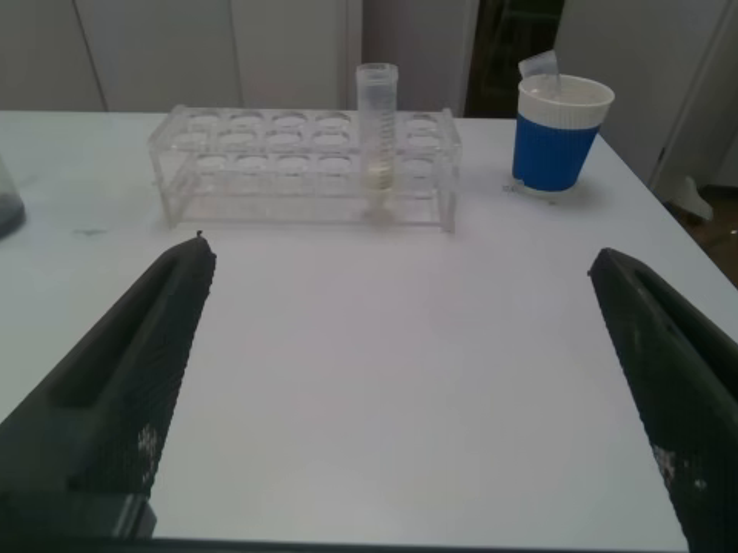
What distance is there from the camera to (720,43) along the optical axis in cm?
132.3

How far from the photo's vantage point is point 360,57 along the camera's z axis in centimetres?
107.0

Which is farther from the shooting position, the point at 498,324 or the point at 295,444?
the point at 498,324

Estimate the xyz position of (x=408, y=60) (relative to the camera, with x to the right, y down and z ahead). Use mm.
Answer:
(94, -518, 1203)

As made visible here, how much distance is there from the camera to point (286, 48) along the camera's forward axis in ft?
3.75

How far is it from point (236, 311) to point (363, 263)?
0.10 metres

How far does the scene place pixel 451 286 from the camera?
361 mm

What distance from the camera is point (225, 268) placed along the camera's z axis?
0.37 meters

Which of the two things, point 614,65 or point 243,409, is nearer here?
point 243,409

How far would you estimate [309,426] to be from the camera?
268mm

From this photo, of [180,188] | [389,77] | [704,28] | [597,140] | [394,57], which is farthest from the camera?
[704,28]

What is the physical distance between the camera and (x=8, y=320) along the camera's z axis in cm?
32.5

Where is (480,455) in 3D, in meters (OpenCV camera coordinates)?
(0.057, 0.093, 0.257)

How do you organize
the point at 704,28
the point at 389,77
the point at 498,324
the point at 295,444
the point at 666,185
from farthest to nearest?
the point at 666,185 > the point at 704,28 > the point at 389,77 > the point at 498,324 > the point at 295,444

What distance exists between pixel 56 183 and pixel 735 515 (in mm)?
541

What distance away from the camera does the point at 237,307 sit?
1.112ft

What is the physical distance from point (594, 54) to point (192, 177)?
4.603 ft

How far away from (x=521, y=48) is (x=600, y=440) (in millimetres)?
2731

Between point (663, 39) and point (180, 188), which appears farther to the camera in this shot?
point (663, 39)

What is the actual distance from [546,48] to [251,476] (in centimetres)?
273.9

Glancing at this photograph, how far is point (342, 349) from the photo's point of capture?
12.28 inches

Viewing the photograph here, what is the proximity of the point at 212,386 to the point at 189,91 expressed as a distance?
1.27m

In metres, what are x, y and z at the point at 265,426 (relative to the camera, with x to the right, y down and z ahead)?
(-0.056, 0.081, 0.268)
